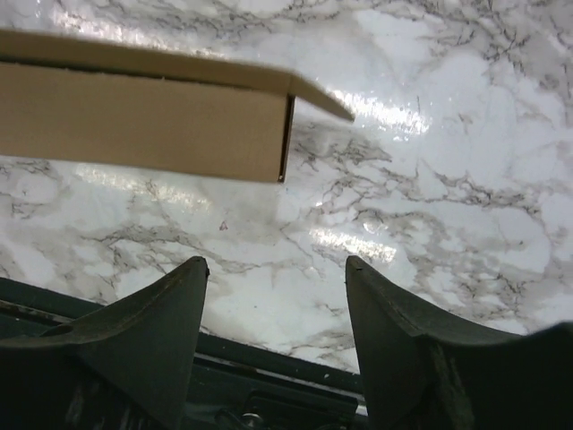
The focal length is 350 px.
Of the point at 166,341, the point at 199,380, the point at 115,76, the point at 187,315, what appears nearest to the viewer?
the point at 166,341

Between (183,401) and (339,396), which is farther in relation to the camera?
(339,396)

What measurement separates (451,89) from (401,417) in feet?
0.890

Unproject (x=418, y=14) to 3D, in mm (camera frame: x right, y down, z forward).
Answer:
(99, -154, 265)

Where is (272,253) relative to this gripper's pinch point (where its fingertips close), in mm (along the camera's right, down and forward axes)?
(-8, 13, 165)

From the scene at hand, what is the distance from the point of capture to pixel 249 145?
19.9 cm

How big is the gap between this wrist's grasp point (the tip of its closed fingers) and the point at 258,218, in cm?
15.9

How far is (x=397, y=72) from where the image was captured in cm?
27.6

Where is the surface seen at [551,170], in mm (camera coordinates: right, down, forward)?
(225, -40, 298)

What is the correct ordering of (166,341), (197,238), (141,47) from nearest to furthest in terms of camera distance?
(166,341)
(141,47)
(197,238)

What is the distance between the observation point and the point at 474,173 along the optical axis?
0.298 meters

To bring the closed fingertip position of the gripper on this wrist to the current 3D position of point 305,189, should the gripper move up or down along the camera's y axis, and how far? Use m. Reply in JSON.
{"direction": "up", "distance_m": 0.043}

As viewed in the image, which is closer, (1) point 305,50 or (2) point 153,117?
(2) point 153,117

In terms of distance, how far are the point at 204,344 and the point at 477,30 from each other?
0.359 m

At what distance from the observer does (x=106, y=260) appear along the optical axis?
0.315 metres

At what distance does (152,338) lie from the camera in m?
0.089

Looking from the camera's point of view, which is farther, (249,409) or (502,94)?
(249,409)

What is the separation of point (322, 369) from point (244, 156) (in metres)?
0.245

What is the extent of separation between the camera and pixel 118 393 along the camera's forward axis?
7.2 cm

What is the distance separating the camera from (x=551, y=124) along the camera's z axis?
288 millimetres

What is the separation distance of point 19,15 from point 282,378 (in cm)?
38.2

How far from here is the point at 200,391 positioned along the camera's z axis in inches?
13.87

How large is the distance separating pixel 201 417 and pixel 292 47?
36.0 centimetres

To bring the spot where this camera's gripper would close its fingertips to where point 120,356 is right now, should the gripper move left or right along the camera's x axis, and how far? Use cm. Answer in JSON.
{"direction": "left", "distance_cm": 2.9}

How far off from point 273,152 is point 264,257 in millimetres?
136

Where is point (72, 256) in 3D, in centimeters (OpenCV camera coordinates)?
(-19.5, 3.6, 31.3)

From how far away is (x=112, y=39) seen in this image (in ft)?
0.876
